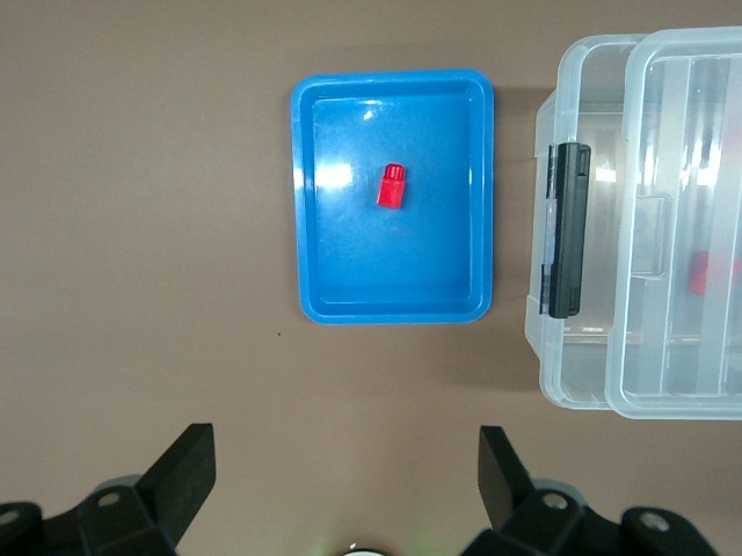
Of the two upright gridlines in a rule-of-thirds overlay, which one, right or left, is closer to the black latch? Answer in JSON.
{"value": "right"}
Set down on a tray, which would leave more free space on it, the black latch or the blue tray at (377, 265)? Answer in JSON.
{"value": "the black latch"}
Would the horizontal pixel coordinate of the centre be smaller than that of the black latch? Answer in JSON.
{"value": "yes"}
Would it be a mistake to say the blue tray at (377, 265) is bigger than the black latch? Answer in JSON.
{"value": "no"}
